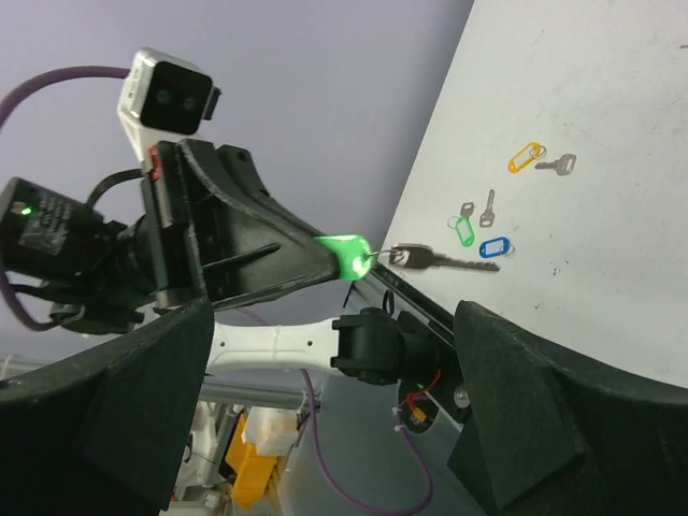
Moving sideways at a steady speed, the blue tag at pixel (492, 247) would exit the picture quickest by heading which way, right or left?
Answer:
right
If the arm swaps the places of the green tag at pixel (352, 249) and the blue tag at pixel (492, 247), which way does the blue tag at pixel (492, 247) travel in the image, right or left?
Answer:
left
Stretching a string straight from the camera to each, which of the silver key at pixel (564, 166) or the green tag at pixel (352, 249) needs more string?
Answer:
the silver key
If a torch held at the camera lights two identical objects, which ends up lit more weakly, the green tag at pixel (352, 249) or the blue tag at pixel (492, 247)?
Answer:
the blue tag
A crop window is centered on the green tag at pixel (352, 249). To re-center it on the silver key at pixel (564, 166), which way should it slide, right or left?
Answer:
right
